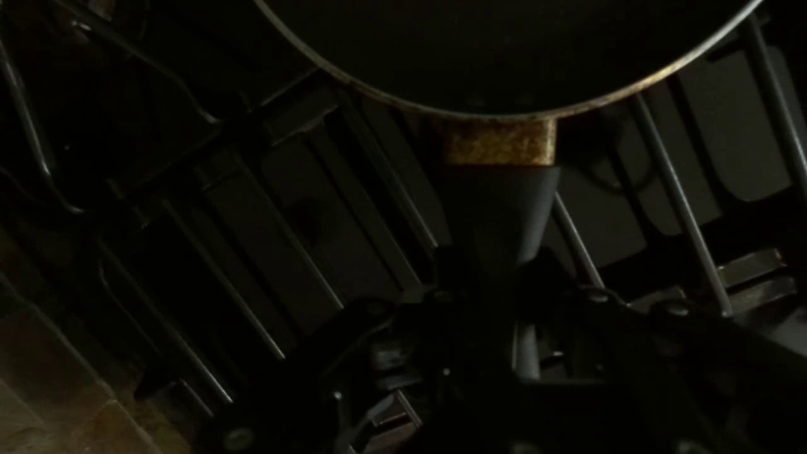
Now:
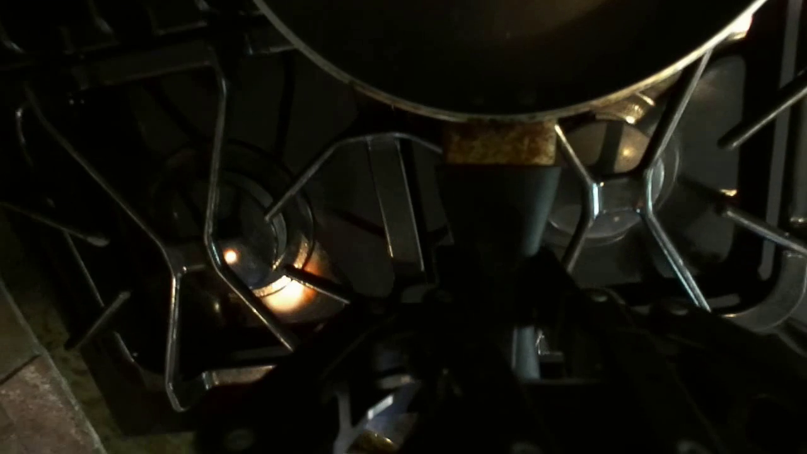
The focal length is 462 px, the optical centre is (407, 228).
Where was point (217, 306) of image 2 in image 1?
out of view
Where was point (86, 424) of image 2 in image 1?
out of view
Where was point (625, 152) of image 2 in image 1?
hidden
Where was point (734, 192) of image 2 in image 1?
out of view
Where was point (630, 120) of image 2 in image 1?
hidden
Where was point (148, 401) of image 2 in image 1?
out of view
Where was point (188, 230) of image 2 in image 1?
out of view
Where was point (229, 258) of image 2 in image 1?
out of view
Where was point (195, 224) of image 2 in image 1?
out of view
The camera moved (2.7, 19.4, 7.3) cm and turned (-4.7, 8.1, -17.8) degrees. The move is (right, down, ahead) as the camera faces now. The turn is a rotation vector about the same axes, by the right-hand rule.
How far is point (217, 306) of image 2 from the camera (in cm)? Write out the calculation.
Match in image 1: out of view, so can't triangulate
Depth by eye ≈ 34.4 cm
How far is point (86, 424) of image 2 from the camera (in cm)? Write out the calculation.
Match in image 1: out of view, so can't triangulate
Depth by eye ≈ 39.5 cm
